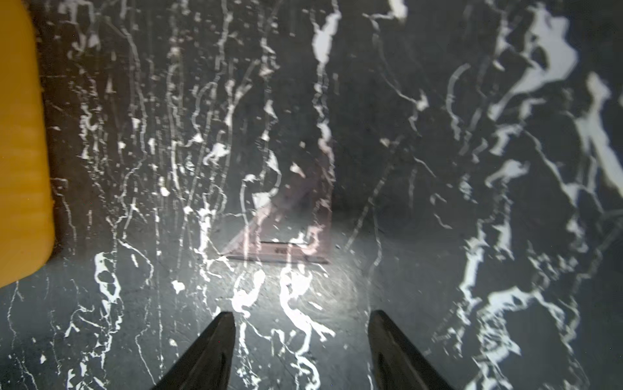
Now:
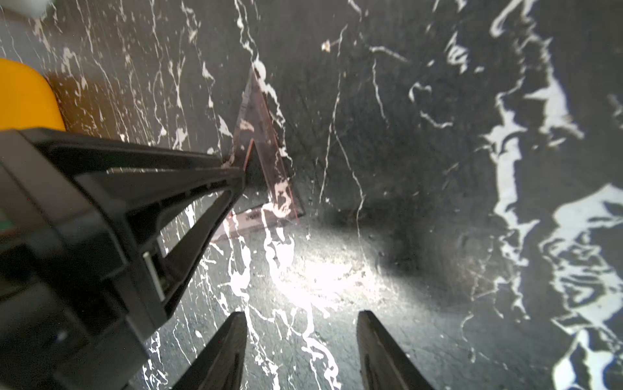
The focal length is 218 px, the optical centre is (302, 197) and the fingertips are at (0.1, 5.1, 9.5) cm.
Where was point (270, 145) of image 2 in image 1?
[315, 194]
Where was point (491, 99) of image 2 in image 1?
[475, 220]
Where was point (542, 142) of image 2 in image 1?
[493, 254]
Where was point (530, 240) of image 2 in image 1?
[474, 310]
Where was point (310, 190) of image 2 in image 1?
[339, 239]
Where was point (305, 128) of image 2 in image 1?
[350, 192]
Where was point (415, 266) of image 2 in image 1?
[402, 313]
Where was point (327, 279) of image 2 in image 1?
[332, 311]
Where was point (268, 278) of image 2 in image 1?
[276, 301]
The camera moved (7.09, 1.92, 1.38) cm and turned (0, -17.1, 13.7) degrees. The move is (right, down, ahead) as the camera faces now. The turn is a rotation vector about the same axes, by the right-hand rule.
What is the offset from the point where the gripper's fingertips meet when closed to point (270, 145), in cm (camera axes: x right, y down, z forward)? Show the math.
In image 1: (315, 194)
Lens distortion: small
Without the rotation = (315, 194) rotated by (0, 17.1, -13.7) degrees = (382, 182)
Shift in x = 382 - 270 = 112 px
Pixels from centre = 382 - 302 = 80 px
Depth = (focal length * move right - pixels from centre * move ahead) / shift = (218 * 7.09 - 80 * 1.38) / 112 = (1545.62 - 110.4) / 112 = 1435.22 / 112 = 12.8 cm
Right of the camera: about -1.9 cm
Down from the camera: about -2.8 cm
Offset = (right, down, depth) - fingertips = (-1.9, -2.8, 12.8) - (0.1, 5.1, 9.5) = (-2.0, -7.9, 3.3) cm
Is that point where the fingertips would close? no
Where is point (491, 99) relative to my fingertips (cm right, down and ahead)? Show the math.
In image 1: (475, 220)
Lens distortion: small
Without the rotation = (475, 220) rotated by (0, 17.1, -13.7) degrees = (620, 161)
Shift in x = 620 - 491 = 129 px
Pixels from centre = 620 - 302 = 318 px
Depth = (focal length * move right - pixels from centre * move ahead) / shift = (218 * 7.09 - 318 * 1.38) / 129 = (1545.62 - 438.84) / 129 = 1106.78 / 129 = 8.6 cm
Right of the camera: about 7.5 cm
Down from the camera: about -3.6 cm
Offset = (right, down, depth) - fingertips = (7.5, -3.6, 8.6) - (0.1, 5.1, 9.5) = (7.4, -8.7, -0.9) cm
Is that point where the fingertips would close? no
